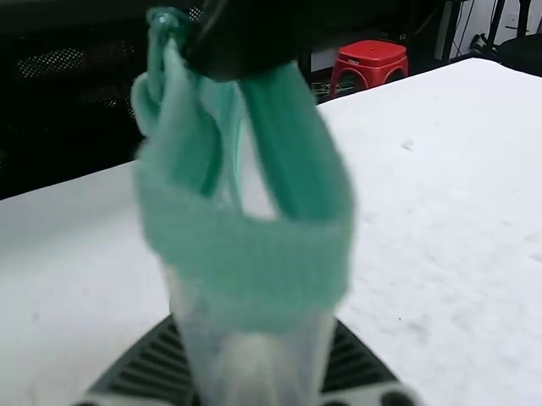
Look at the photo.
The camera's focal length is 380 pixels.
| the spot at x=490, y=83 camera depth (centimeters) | 56 |
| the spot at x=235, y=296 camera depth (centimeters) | 9 |
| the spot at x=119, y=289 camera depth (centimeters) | 31 |
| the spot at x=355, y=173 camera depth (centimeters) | 41 |
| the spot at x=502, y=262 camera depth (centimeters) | 30 |
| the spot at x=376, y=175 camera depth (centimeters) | 40 |
